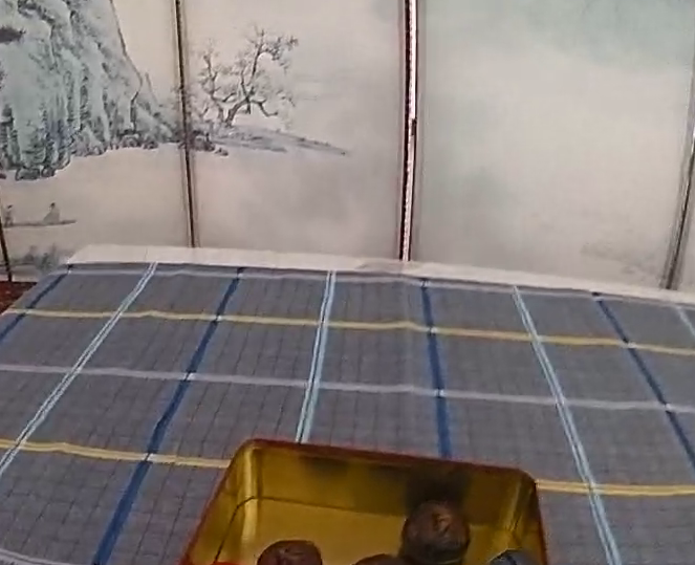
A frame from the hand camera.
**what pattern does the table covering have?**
plaid with coloured stripes

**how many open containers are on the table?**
There is one open container on the table.

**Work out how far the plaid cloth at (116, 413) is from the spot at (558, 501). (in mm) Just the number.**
325

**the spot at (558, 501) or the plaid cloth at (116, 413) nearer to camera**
spot at (558, 501)

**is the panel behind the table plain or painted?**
It is painted with a landscape scene.

